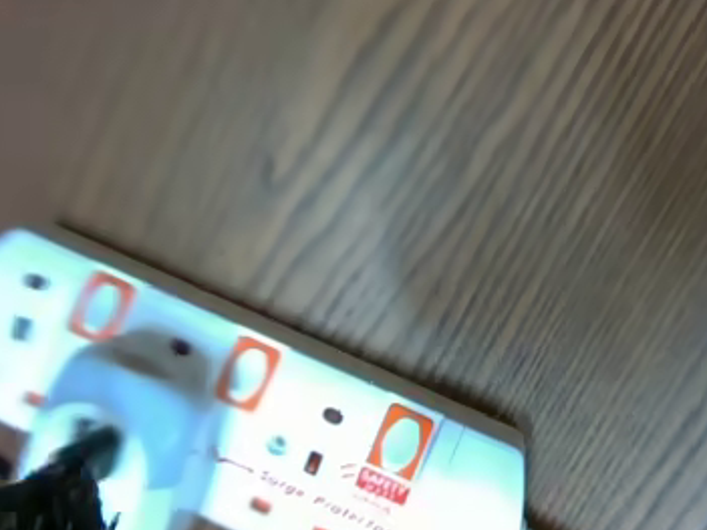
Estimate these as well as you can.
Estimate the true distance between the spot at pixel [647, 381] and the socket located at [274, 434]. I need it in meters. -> 0.124
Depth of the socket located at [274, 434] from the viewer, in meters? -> 0.214
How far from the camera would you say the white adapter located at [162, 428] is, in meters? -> 0.189
